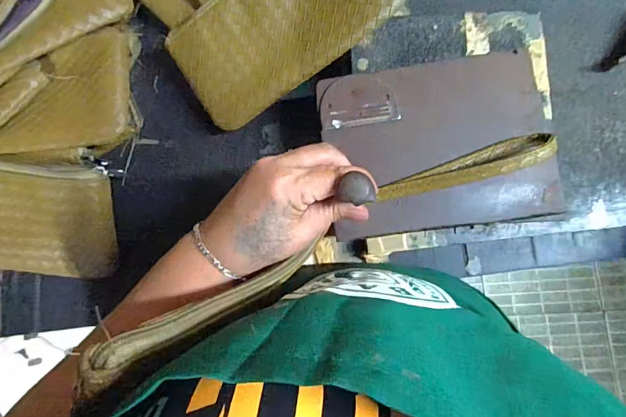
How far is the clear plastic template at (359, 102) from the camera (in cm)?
32.7
